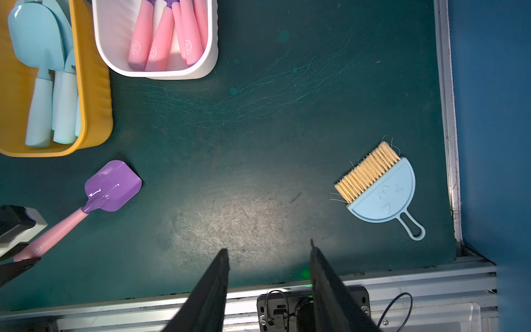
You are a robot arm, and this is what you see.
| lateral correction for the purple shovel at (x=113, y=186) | Left |
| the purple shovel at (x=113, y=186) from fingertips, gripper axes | Left: 266 mm, down: 98 mm, forward: 202 mm |
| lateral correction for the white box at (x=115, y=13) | Left |
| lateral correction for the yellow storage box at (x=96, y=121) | Left |
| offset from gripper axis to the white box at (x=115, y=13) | Left: 230 mm, up: 143 mm |
